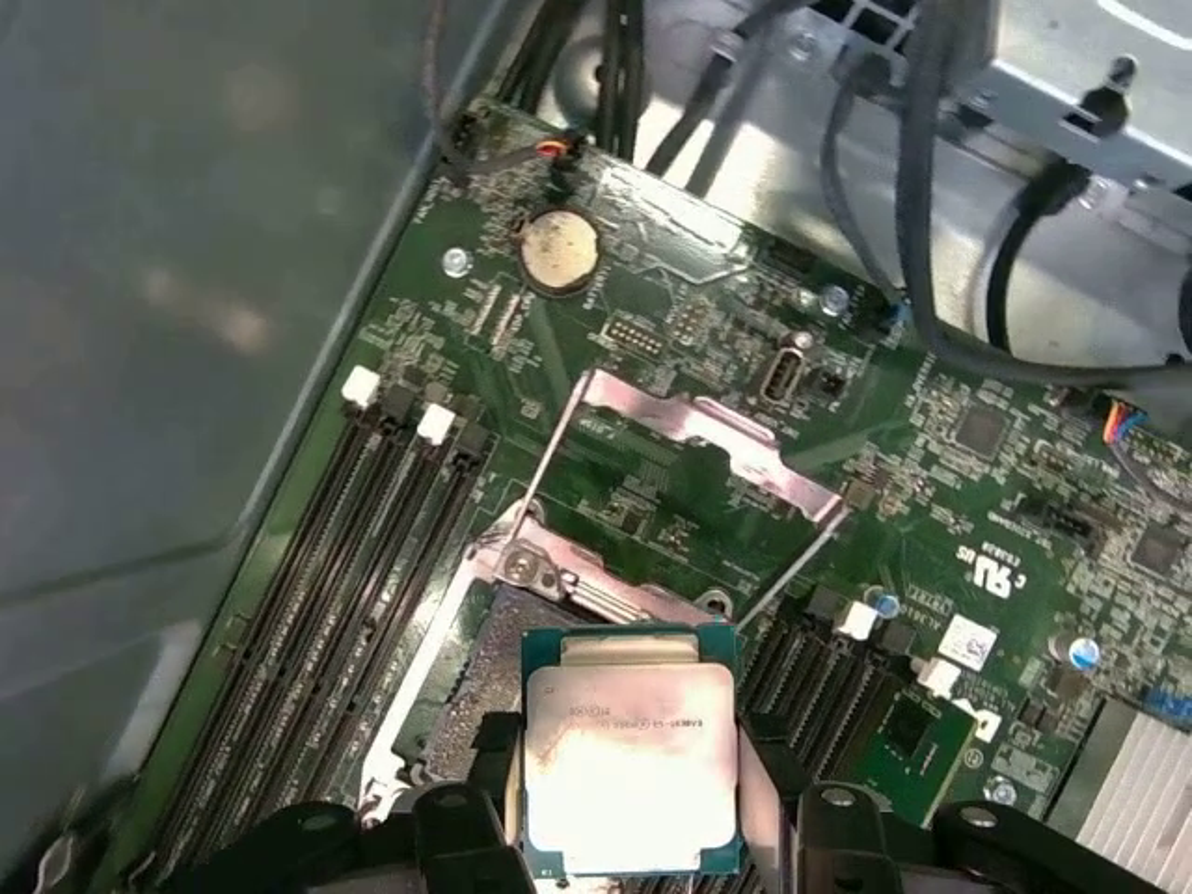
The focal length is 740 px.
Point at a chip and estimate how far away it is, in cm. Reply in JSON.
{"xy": [982, 427], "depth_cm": 19.8}
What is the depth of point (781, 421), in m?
0.198
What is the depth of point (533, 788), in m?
0.149
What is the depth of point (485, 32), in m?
0.189
